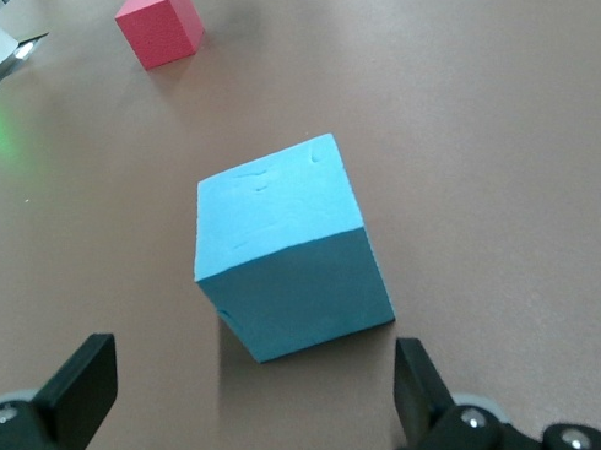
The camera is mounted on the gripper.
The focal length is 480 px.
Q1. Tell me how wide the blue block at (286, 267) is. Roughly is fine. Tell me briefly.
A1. Roughly 61 millimeters.

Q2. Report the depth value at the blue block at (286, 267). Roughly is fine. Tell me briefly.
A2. 168 millimeters, roughly.

